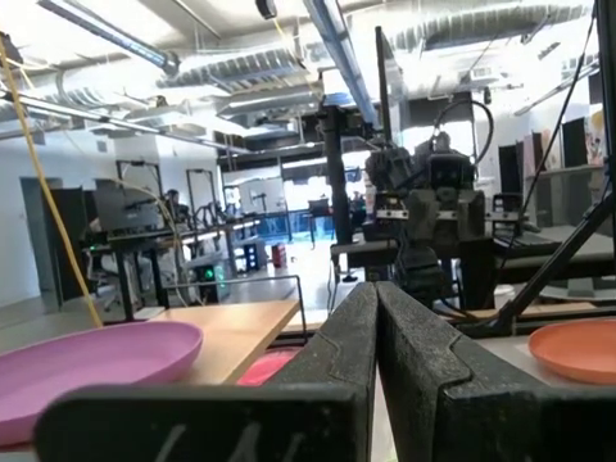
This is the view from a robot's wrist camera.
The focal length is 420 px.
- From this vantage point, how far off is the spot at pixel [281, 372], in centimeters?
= 6.3
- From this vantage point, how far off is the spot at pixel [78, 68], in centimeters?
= 449.6
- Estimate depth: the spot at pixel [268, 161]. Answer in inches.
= 205.0
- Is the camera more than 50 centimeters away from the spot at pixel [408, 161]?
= yes
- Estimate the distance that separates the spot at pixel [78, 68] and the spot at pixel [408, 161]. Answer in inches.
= 189.0
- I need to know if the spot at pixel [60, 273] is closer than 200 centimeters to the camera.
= no
